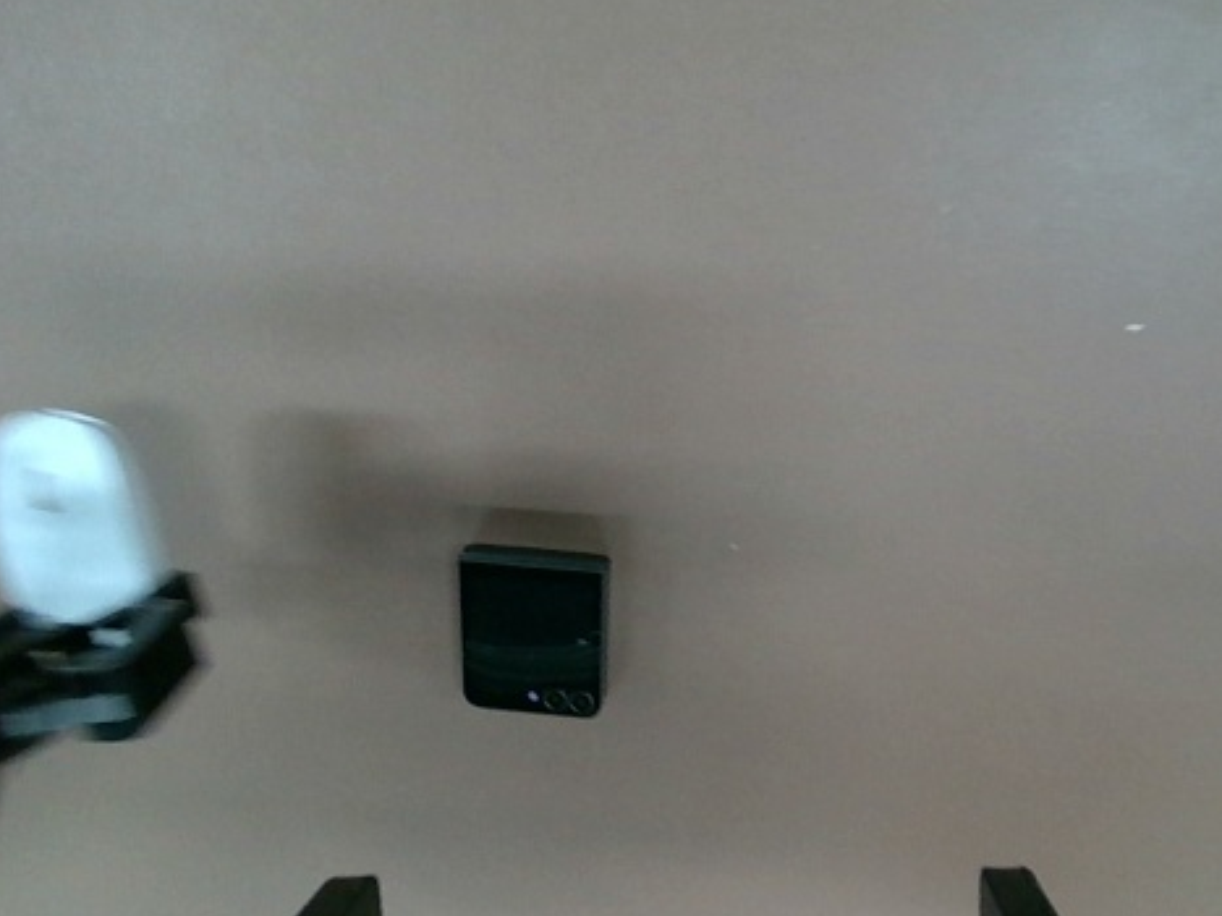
<question>Between the mouse and the phone, which is nearer the lens?</question>
<answer>mouse</answer>
<question>Let me check the distance from the mouse at (61, 503) to the phone at (537, 629). Report lengths in centimetres.</question>
<answer>20.2</answer>
<question>Not the length, the width: how wide is the phone? Report lengths in centimetres.</question>
<answer>7.0</answer>
